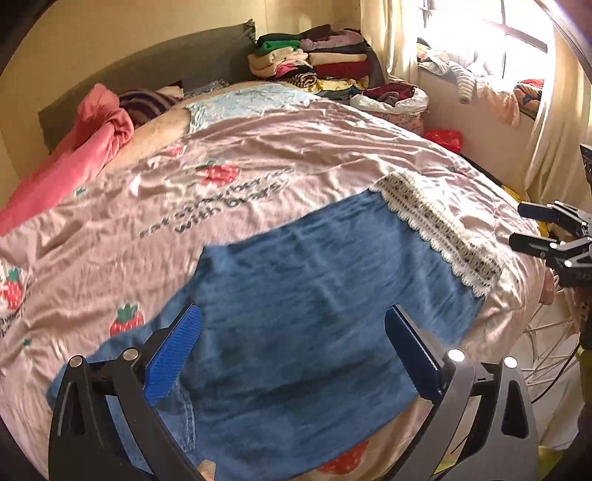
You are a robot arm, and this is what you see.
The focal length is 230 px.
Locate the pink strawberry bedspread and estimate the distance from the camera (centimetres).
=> (222, 156), 42 centimetres
